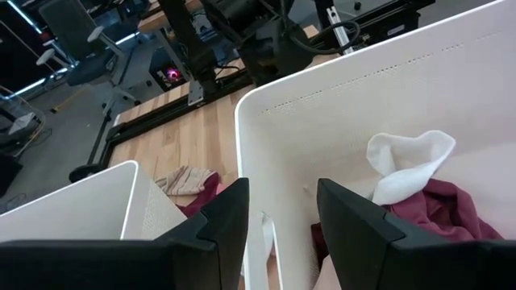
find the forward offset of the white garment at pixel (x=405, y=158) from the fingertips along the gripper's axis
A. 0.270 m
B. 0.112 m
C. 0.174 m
C
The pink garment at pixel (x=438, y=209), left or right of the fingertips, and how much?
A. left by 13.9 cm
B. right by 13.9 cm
B
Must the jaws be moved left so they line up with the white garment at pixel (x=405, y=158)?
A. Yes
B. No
B
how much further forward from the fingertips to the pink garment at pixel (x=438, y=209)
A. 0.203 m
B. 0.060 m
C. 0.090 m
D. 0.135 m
C
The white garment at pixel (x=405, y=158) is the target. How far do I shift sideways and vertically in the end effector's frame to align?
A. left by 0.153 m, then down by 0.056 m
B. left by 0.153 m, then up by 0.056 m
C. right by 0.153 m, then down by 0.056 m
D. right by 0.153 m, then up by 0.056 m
C
